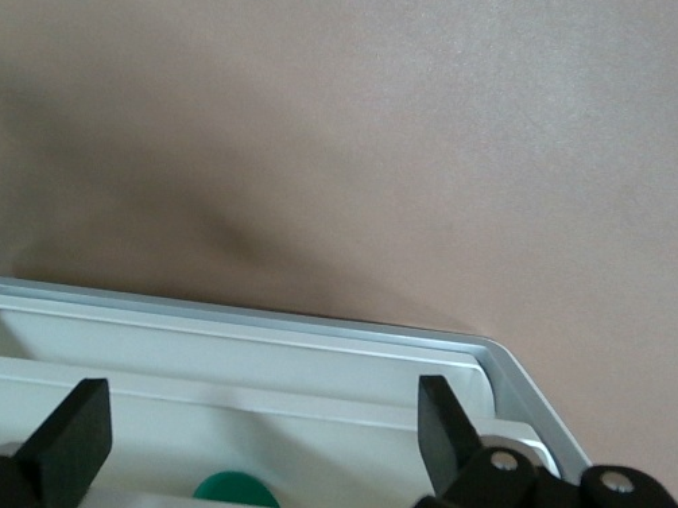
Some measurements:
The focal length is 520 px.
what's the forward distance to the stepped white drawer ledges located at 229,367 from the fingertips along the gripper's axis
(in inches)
3.6 inches.
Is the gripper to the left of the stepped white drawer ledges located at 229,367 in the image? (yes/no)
No.
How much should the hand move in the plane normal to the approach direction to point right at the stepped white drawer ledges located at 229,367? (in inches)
1.0 inches to the left, 1.3 inches down.
